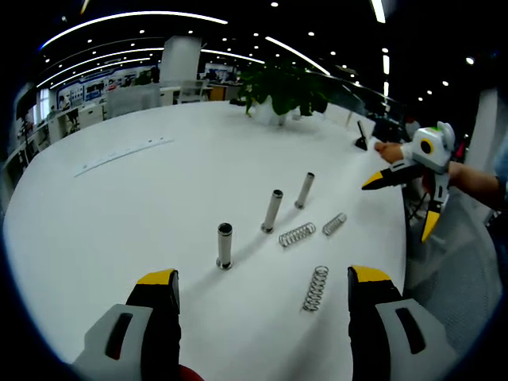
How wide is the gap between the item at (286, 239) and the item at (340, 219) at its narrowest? 1.3 cm
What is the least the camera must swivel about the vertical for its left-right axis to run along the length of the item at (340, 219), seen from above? 35°
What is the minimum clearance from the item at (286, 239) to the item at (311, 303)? 4.3 cm
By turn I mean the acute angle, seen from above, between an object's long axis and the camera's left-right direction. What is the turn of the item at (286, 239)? 28°
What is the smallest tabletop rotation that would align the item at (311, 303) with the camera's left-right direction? 64°
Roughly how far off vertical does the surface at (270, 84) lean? 3°
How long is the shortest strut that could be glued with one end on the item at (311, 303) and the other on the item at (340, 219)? 5.2 cm
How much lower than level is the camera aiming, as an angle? 36°
